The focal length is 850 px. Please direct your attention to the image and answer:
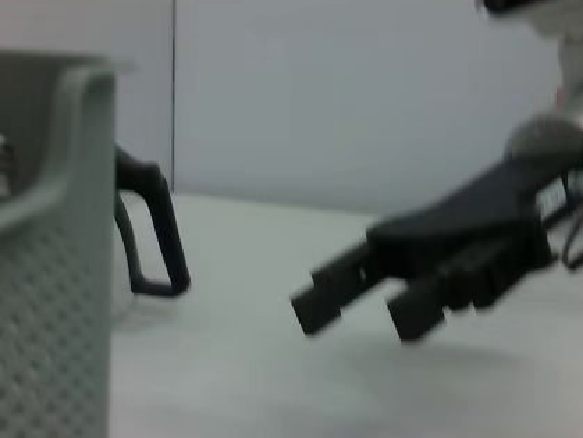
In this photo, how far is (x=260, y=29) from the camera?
91.2cm

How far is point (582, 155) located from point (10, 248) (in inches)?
10.83

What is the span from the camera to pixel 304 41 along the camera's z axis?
35.64 inches

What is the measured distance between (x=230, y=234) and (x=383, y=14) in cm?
28.6

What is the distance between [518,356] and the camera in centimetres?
53.9

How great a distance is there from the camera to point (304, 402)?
466 millimetres

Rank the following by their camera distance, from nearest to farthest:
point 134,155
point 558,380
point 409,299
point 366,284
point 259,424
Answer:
point 409,299, point 366,284, point 259,424, point 558,380, point 134,155

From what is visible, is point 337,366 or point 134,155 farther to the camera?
point 134,155

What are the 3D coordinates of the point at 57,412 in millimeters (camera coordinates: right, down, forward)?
(-81, 67, 289)

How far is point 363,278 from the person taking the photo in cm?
37.9

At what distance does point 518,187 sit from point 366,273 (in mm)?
78

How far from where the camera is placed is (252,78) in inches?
36.45

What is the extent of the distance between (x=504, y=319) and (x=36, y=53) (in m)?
0.38

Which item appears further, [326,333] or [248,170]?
[248,170]

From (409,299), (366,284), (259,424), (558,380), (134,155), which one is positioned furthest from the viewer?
(134,155)

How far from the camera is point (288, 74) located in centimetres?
91.6

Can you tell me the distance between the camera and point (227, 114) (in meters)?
0.94

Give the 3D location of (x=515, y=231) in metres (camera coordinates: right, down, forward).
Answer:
(0.092, 0.005, 0.358)

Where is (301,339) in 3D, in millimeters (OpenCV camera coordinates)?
(6, 79, 549)

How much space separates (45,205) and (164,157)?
711 mm

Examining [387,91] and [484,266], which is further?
[387,91]

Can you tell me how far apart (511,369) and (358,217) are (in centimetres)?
35.5

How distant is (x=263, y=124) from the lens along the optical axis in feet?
3.07
